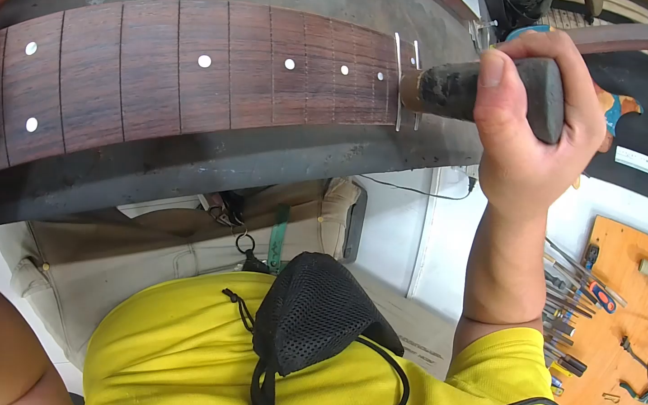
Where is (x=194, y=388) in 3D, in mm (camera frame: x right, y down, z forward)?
(-91, 139, 156)

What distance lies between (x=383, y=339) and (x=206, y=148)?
0.892ft

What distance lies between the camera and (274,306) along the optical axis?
221 millimetres

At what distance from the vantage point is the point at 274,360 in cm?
18.2

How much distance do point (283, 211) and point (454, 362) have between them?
319 mm

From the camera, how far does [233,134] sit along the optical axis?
0.138 meters

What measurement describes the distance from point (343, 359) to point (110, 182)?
0.729 ft

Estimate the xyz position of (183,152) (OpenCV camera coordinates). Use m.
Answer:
(-0.069, -0.025, 0.124)

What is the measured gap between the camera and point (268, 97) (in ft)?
0.379

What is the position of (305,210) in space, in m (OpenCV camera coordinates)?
(-0.030, 0.013, 0.445)

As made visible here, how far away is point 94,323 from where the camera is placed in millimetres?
234

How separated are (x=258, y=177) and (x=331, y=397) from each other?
167 millimetres

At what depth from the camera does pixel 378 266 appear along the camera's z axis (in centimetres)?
99.7

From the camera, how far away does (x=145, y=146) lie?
0.362 feet

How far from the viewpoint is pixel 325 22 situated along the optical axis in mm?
125

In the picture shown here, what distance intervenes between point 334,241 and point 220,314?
0.885ft

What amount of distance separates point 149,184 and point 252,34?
0.086 meters

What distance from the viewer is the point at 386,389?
7.09 inches
